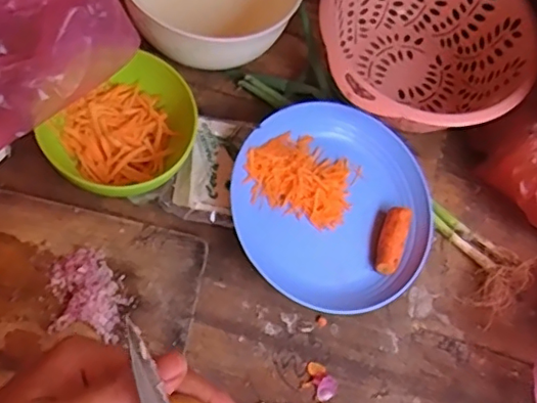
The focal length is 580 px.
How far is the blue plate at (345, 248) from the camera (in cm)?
63.0
